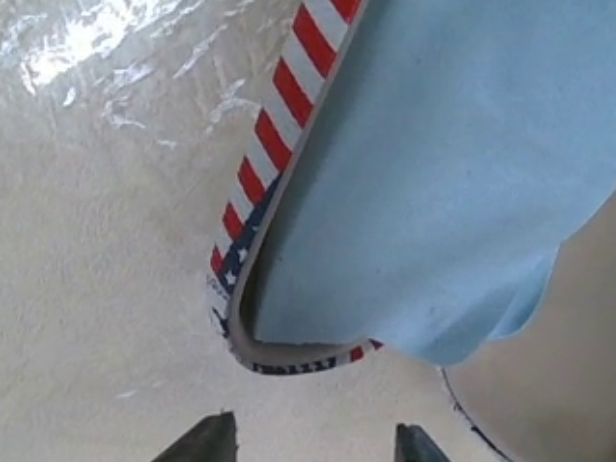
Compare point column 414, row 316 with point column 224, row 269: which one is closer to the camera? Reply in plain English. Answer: Looking at point column 414, row 316 and point column 224, row 269, what sits nearer the lens is point column 224, row 269.
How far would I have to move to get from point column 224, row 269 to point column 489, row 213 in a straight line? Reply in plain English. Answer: The estimated distance from point column 489, row 213 to point column 224, row 269 is 5.2 cm.
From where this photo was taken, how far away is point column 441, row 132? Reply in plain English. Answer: In this image, the depth of point column 441, row 132 is roughly 13.5 cm.
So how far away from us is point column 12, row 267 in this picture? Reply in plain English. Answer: The range from the camera to point column 12, row 267 is 18.7 cm.
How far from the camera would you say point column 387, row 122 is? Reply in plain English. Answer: Seen from the camera, point column 387, row 122 lies at a depth of 13.2 cm.
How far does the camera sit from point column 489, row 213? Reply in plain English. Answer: The distance between the lens and point column 489, row 213 is 14.4 cm.
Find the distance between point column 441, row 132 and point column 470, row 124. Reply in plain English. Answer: The direct distance between point column 441, row 132 and point column 470, row 124 works out to 0.6 cm.
